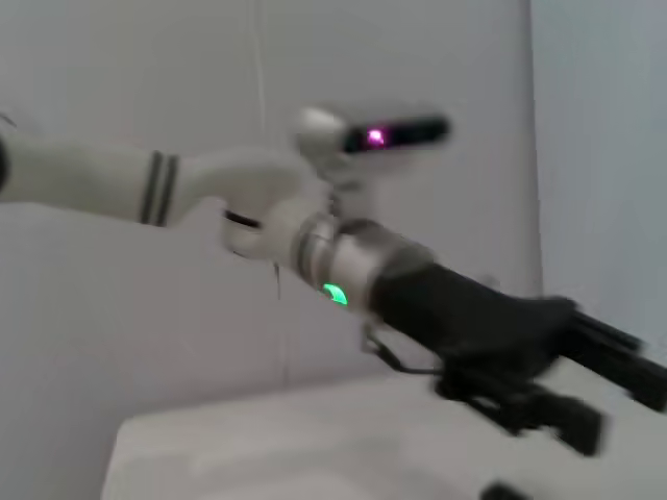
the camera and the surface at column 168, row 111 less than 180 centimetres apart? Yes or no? Yes.
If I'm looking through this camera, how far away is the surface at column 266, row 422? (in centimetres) 76.1 centimetres.
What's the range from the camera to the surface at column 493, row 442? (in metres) 0.675 metres.
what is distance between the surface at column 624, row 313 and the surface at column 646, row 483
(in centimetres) 26.6 centimetres.
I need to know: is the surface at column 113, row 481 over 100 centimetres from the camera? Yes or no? No.
